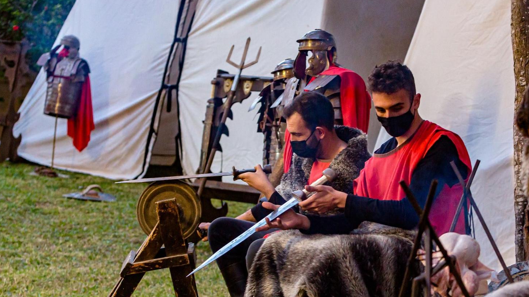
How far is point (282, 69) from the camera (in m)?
5.426
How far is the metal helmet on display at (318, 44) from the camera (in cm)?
485.9
